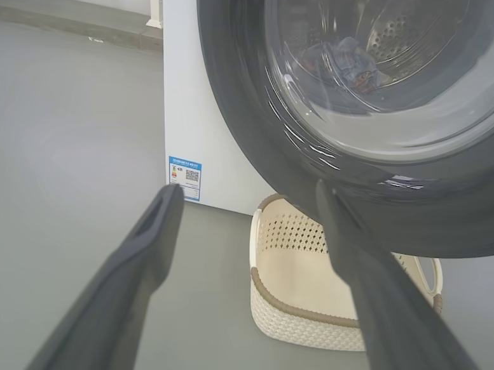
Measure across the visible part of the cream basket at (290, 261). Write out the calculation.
Real size ≈ 24.8 cm
Edges: (274, 195), (312, 347)
Size in the image = √((312 − 274)² + (347 − 195)²) = 157 px
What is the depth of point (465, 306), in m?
0.631
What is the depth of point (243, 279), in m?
0.589
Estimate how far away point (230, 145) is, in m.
0.591
